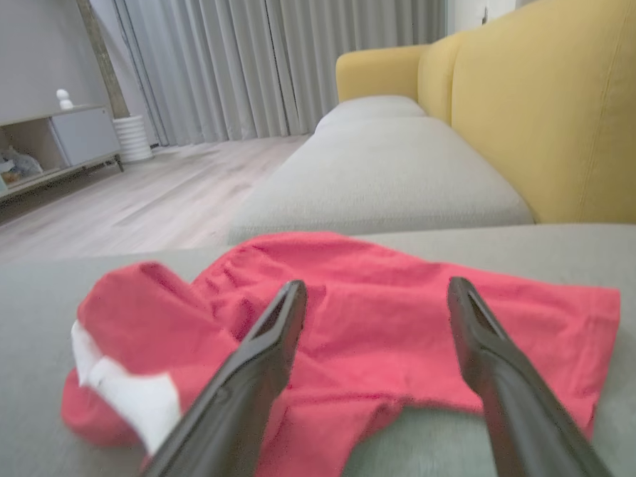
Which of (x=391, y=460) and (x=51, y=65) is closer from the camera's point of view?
(x=391, y=460)

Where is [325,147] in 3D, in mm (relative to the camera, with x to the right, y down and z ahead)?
(25, -250, 998)

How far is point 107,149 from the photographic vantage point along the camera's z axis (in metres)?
2.799

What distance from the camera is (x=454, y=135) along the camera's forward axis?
1052mm

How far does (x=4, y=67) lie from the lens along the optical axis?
2503mm

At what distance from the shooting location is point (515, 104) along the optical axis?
69.4 centimetres

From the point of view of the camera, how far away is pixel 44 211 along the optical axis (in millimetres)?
2247

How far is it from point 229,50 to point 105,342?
3777 mm

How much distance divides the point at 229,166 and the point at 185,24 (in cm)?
171.9

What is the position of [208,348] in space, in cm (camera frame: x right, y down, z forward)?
(-5.9, 6.1, 20.0)

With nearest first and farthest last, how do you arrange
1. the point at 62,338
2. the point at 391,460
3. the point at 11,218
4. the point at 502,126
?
the point at 391,460 < the point at 62,338 < the point at 502,126 < the point at 11,218

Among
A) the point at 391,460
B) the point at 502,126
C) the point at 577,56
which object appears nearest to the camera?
the point at 391,460

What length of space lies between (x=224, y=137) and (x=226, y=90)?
44.5 cm

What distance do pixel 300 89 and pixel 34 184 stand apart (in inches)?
87.08

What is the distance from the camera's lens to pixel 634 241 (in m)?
0.333

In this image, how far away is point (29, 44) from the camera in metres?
2.676

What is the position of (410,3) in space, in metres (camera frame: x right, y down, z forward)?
(0.798, -2.028, 3.039)

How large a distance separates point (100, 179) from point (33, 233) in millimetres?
1053

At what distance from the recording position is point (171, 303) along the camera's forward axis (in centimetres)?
21.1

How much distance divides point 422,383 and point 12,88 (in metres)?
3.274

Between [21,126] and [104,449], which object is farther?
[21,126]

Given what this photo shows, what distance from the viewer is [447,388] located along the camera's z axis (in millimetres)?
193

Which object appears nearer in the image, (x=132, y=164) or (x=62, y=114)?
(x=62, y=114)
